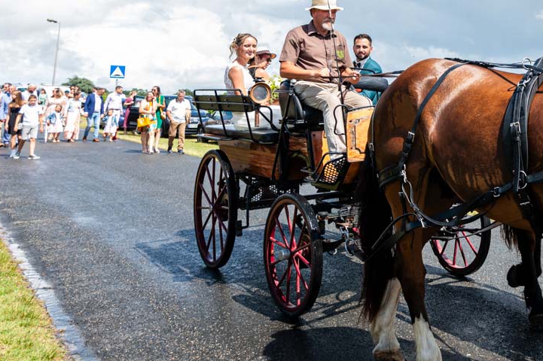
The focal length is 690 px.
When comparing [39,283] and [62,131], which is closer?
[39,283]

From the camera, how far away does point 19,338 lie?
5.05 m

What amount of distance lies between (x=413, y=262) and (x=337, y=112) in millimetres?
1736

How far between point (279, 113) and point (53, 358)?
10.1 feet

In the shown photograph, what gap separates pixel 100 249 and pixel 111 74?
19.2 m

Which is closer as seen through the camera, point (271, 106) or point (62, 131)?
point (271, 106)

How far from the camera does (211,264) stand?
7.26 metres

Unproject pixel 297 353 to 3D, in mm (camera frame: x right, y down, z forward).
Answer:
(189, 1221, 4903)

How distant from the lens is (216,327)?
5495 millimetres

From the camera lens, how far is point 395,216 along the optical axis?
4.52 metres

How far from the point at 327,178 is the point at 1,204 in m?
7.19

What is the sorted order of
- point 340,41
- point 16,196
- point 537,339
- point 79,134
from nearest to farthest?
point 537,339, point 340,41, point 16,196, point 79,134

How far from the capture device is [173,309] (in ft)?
19.6

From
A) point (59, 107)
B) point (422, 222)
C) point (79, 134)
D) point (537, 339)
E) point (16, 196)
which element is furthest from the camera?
point (79, 134)

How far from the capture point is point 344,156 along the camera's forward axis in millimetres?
5538

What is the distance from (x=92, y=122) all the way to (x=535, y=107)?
25214mm

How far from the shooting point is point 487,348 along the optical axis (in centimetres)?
488

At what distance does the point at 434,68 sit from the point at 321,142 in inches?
57.4

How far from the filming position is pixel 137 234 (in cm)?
911

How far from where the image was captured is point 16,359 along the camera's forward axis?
464cm

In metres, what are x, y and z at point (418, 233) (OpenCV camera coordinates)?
(0.94, 0.34, 4.32)

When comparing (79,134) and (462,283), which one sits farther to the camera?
(79,134)

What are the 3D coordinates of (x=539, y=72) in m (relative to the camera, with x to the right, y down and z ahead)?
(1.47, -0.59, 3.64)
